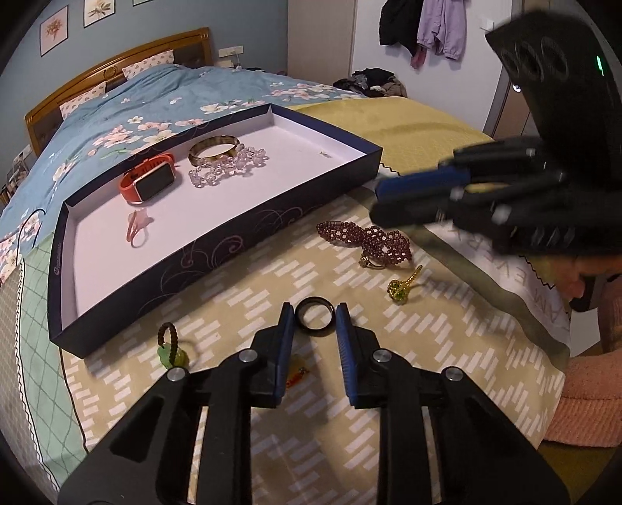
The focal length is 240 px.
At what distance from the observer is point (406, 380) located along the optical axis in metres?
0.063

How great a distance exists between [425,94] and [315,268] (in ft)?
5.649

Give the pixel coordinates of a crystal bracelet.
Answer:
(228, 167)

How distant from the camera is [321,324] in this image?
0.126 m

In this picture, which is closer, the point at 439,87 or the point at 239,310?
the point at 239,310

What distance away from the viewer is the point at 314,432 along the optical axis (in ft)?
0.291

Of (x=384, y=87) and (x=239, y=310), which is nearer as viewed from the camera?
(x=239, y=310)

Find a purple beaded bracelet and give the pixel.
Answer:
(366,239)

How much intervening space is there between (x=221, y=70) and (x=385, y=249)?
65.78 inches

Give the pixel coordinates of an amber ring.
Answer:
(297, 371)

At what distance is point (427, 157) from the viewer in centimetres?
25.9

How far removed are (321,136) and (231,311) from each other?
20.8 centimetres

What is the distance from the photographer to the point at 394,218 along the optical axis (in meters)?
0.122

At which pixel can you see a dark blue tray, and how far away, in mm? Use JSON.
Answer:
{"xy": [218, 249], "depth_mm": 135}

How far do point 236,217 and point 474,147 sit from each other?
15.9cm

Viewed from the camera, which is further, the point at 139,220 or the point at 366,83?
the point at 366,83

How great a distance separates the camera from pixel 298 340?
12.0cm

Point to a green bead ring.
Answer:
(171, 350)

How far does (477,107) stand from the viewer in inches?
40.14

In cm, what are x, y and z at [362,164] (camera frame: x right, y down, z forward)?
(4.0, -7.1, 18.8)

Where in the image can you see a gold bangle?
[214,148]

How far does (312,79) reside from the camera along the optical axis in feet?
6.283

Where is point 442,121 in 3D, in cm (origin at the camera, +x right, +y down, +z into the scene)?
(24.0, -24.0, 35.4)
